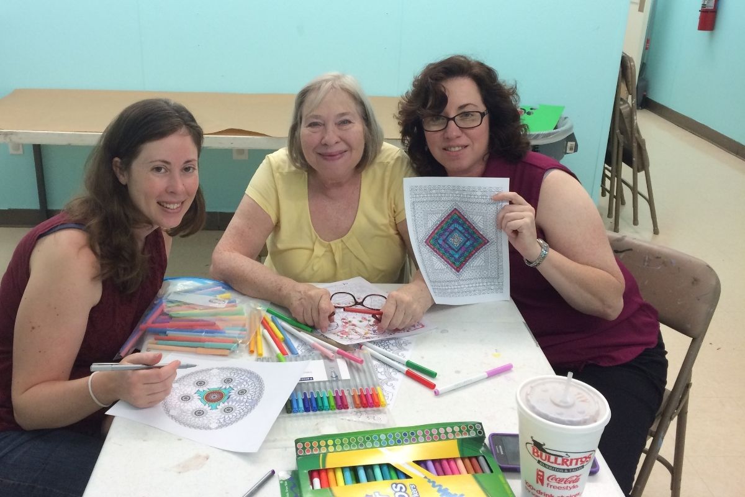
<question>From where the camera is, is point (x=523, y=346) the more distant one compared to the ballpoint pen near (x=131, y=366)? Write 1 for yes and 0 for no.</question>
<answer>1</answer>
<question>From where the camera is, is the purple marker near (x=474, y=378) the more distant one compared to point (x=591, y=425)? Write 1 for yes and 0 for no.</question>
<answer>1</answer>
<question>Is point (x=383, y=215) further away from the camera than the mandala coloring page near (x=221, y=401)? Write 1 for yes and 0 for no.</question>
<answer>1</answer>
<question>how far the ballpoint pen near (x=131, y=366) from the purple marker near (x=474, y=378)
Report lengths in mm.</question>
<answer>468 mm</answer>
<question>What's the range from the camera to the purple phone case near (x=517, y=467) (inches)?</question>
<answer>43.8 in</answer>
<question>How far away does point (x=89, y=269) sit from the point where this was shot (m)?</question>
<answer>1.323 m</answer>
